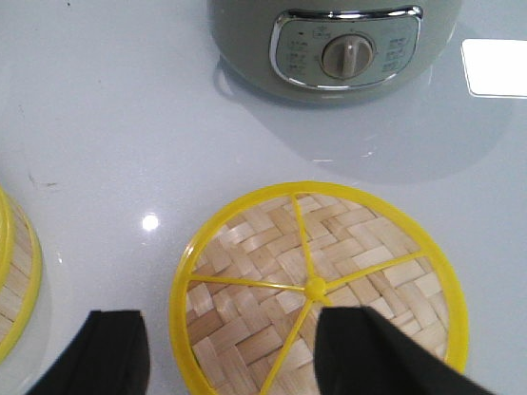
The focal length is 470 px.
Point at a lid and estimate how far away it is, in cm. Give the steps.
Position in the image: (293, 249)
Endpoints: (189, 390), (425, 233)
Apparent size = √((425 - 189)² + (390 - 233)²) = 283 px
Real size ≈ 22.2 cm
Distance from the camera = focal length × real size / apparent size = 470 × 22.2 / 283 = 36.9 cm
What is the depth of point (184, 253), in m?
0.385
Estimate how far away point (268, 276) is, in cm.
35.4
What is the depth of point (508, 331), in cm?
36.0
